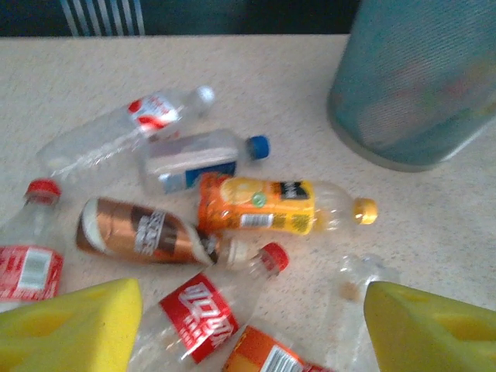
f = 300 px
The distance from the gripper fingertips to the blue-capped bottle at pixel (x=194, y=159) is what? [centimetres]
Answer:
I estimate 26.9 cm.
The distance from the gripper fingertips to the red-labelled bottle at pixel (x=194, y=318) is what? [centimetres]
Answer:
I estimate 17.1 cm.
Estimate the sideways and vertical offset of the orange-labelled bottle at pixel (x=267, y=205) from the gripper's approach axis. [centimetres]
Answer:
It's 1.6 cm right and 9.0 cm down in the gripper's frame.
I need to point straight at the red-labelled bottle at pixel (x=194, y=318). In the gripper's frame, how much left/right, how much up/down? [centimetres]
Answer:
The sideways and vertical offset from the gripper's axis to the red-labelled bottle at pixel (x=194, y=318) is 4.6 cm left and 13.2 cm down.
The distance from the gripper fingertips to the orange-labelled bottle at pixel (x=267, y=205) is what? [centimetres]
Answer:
I estimate 22.4 cm.
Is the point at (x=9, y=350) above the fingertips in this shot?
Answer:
No.
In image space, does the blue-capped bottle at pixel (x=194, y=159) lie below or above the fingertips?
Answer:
The blue-capped bottle at pixel (x=194, y=159) appears above the fingertips in the picture.
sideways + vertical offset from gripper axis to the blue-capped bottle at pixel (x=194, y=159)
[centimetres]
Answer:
The sideways and vertical offset from the gripper's axis to the blue-capped bottle at pixel (x=194, y=159) is 6.8 cm left and 5.8 cm down.
